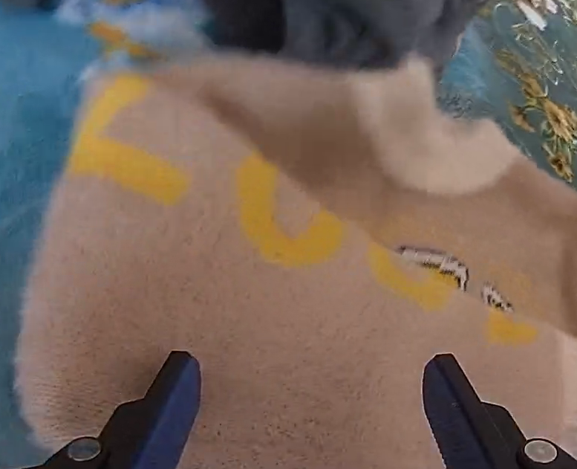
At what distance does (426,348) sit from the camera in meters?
0.18

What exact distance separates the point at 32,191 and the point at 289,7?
147mm

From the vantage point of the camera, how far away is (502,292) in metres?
0.25

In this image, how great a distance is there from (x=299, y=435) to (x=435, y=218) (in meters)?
0.14

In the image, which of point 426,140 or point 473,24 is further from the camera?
point 473,24

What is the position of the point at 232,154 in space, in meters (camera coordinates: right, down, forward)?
(-0.021, -0.029, 0.166)

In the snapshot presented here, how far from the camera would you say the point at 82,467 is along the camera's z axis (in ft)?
0.22

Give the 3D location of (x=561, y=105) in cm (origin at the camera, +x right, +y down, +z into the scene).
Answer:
(28.2, -13.5, 39.9)

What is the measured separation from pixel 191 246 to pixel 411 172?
12.4cm

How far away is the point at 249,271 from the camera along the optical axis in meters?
0.15

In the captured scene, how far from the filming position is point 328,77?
0.18 m

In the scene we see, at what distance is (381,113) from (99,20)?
0.525 feet

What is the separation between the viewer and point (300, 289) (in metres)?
0.16

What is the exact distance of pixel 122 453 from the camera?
0.247 ft

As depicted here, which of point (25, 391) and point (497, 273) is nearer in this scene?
point (25, 391)

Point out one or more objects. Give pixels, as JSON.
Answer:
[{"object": "fuzzy beige sweater", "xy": [300, 311]}]

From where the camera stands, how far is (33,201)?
0.17 metres

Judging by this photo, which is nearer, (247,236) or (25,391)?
(25,391)
